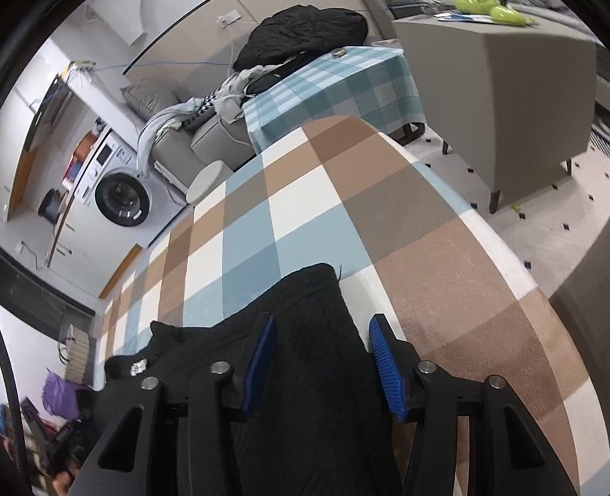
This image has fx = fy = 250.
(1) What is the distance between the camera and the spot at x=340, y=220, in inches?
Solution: 7.7 in
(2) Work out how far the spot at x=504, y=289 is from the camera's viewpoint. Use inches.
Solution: 4.1 in
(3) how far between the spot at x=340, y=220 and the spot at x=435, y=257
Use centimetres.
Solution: 8.2 cm
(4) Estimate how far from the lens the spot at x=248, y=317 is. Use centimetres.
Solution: 17.7 cm
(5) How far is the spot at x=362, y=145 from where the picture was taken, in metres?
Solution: 0.234 m
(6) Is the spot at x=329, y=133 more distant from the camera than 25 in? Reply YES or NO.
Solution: NO
